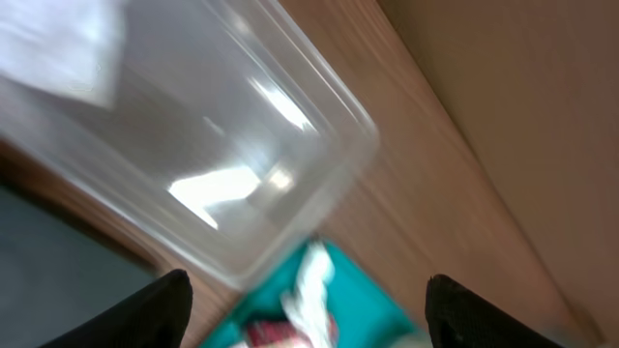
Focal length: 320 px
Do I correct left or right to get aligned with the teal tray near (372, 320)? right
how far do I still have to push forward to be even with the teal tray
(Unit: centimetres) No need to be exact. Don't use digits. twenty-three centimetres
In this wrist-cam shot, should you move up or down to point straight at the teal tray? down
